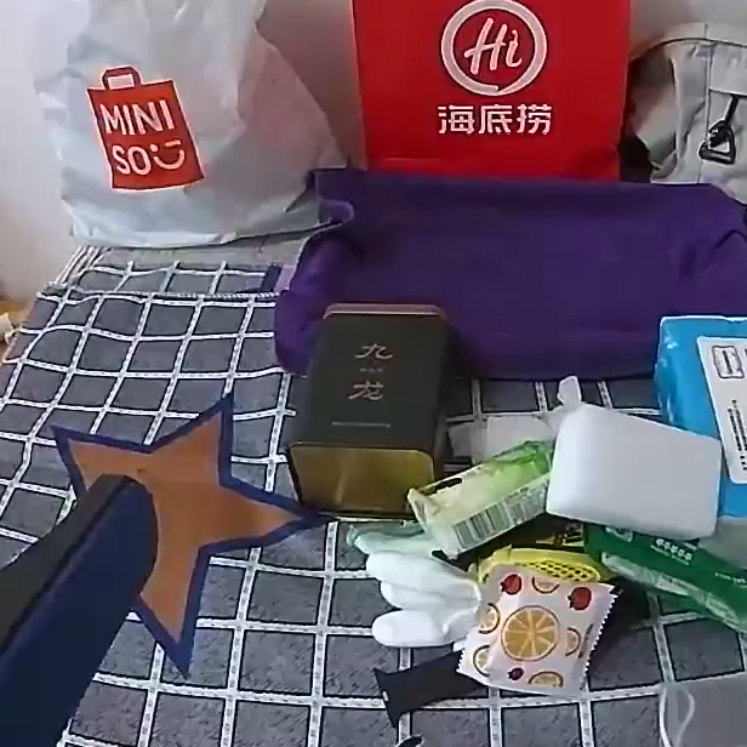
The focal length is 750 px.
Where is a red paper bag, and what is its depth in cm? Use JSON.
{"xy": [490, 34], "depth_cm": 58.4}
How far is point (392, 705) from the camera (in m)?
0.31
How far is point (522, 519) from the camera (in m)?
0.34
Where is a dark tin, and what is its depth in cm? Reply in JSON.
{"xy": [371, 406], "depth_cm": 39.6}
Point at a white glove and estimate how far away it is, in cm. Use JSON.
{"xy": [417, 592], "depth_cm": 34.3}
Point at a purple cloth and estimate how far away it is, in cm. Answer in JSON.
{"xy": [520, 277], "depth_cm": 58.8}
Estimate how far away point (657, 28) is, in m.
0.71
